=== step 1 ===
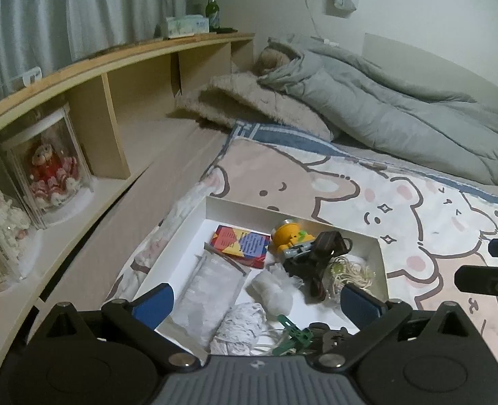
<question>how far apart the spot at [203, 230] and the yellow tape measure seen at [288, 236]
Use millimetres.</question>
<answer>They're about 153 millimetres apart.</answer>
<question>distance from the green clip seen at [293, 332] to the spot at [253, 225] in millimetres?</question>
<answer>About 219 millimetres.</answer>
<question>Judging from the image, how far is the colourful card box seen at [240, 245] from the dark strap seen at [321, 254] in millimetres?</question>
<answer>Roughly 125 millimetres.</answer>
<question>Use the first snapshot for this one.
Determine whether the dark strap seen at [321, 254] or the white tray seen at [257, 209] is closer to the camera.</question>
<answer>Going with the dark strap.</answer>
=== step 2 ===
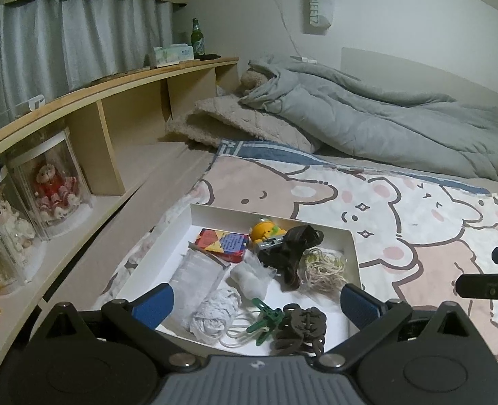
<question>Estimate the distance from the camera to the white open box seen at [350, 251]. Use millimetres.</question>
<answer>That's 413 millimetres.</answer>
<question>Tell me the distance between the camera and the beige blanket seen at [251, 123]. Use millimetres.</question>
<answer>793 millimetres or so.</answer>
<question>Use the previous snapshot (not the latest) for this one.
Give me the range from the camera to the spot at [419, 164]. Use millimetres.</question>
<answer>745 millimetres or so.</answer>
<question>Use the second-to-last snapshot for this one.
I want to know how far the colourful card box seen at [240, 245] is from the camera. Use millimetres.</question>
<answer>The camera is 394 millimetres from the colourful card box seen at [240, 245].</answer>
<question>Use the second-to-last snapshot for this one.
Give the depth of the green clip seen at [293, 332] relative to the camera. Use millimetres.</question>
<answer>267 millimetres from the camera.</answer>
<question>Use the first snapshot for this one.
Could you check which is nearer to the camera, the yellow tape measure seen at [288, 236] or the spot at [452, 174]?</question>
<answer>I'd say the yellow tape measure seen at [288, 236].</answer>
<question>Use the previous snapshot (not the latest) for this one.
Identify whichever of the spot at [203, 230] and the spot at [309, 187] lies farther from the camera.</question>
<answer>Probably the spot at [309, 187].</answer>
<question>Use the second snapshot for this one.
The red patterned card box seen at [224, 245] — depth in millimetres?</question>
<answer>433 millimetres, roughly.</answer>
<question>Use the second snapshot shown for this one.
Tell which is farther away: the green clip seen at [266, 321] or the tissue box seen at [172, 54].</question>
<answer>I'd go with the tissue box.</answer>
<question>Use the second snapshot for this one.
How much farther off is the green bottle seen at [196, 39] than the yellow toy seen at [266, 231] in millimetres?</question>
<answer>About 730 millimetres further away.</answer>
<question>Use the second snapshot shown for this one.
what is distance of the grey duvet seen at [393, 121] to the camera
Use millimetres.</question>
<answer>Roughly 842 millimetres from the viewpoint.</answer>
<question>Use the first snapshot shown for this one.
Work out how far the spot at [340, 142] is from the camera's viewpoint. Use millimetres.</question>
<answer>It's about 843 millimetres away.</answer>
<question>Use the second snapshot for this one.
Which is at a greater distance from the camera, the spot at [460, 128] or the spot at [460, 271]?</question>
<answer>It's the spot at [460, 128].</answer>
